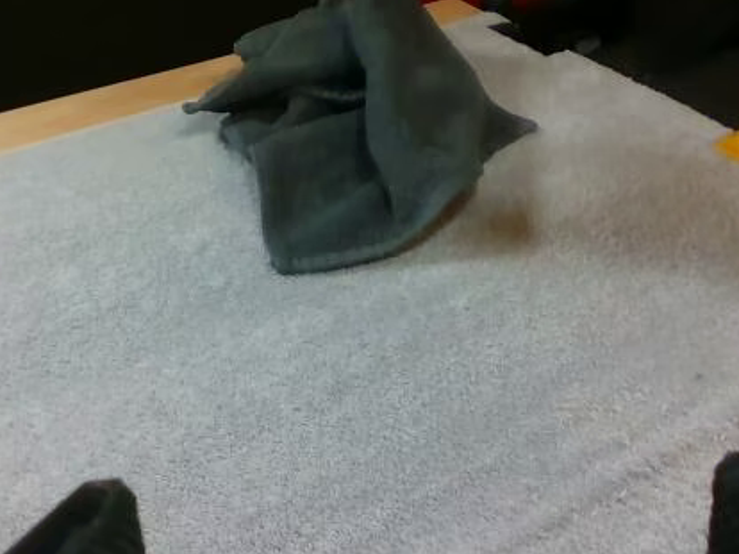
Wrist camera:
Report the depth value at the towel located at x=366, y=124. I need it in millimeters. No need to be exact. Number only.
660
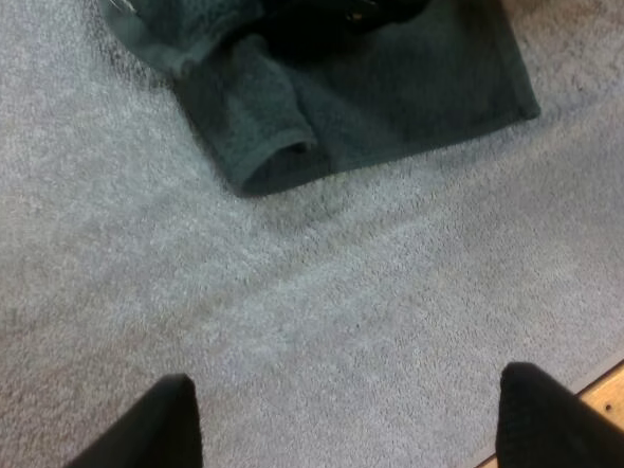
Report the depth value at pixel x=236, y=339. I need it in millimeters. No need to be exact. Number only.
334
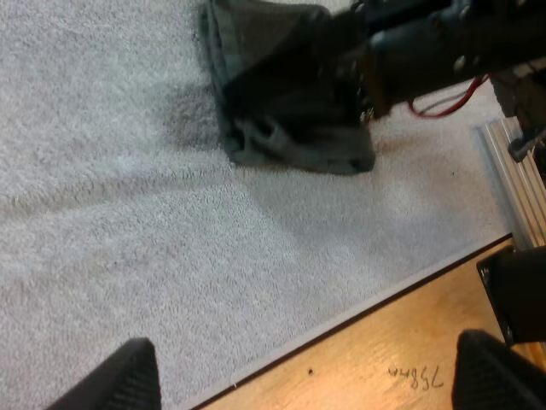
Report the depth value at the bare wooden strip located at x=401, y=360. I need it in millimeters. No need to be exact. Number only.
429
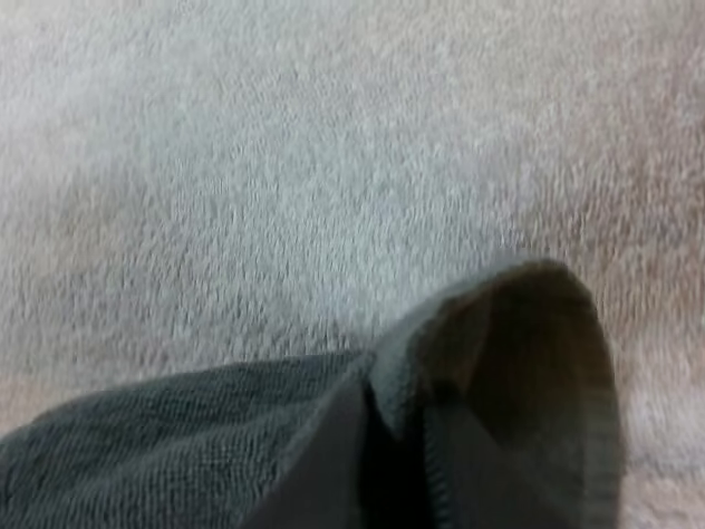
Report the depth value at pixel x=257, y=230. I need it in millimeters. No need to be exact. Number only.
346
